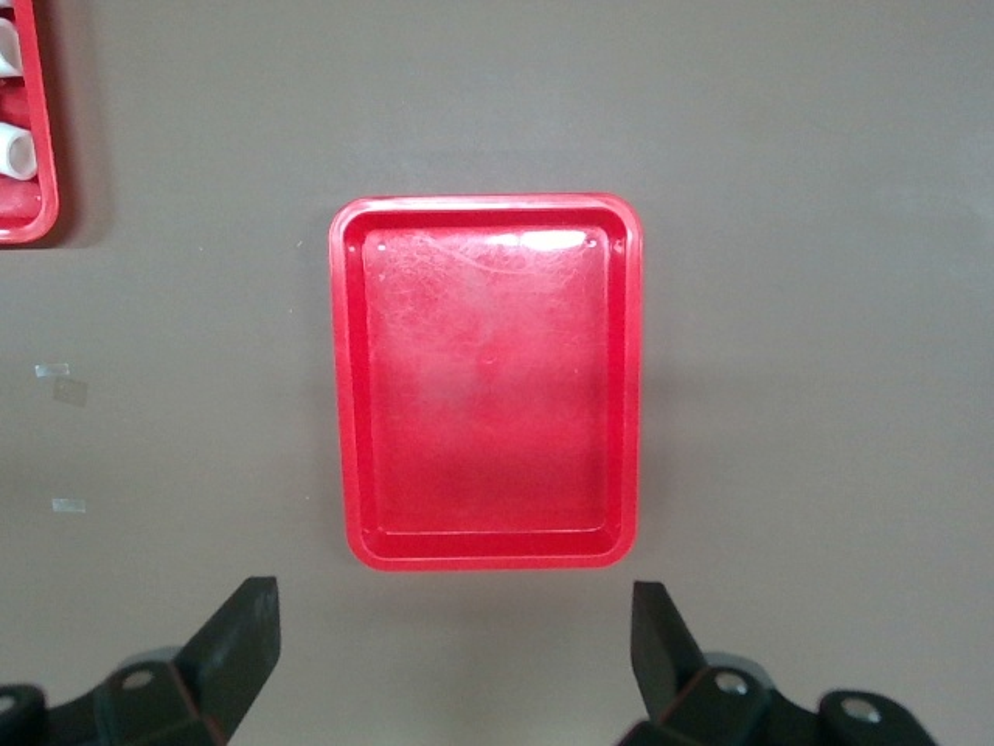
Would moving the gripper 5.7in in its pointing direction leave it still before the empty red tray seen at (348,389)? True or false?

True

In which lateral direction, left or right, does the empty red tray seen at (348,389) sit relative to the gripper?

Left

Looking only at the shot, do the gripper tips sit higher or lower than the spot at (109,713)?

Higher

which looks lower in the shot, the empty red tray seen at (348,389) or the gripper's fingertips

The gripper's fingertips

